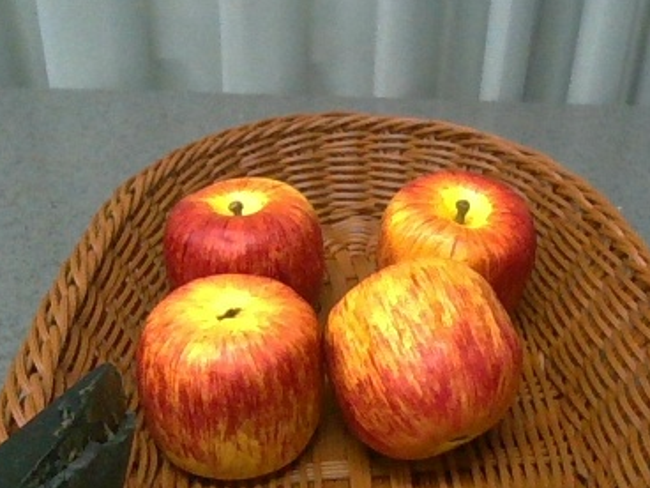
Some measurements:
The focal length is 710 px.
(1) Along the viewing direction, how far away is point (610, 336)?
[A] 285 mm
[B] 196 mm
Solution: [A] 285 mm
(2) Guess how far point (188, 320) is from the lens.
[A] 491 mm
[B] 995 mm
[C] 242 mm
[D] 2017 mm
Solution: [C] 242 mm
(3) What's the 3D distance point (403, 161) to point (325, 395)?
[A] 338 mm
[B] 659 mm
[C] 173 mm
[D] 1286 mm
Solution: [C] 173 mm
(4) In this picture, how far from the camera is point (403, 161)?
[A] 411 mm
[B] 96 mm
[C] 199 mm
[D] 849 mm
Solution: [A] 411 mm
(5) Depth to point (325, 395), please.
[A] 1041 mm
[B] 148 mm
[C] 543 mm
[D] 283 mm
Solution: [D] 283 mm
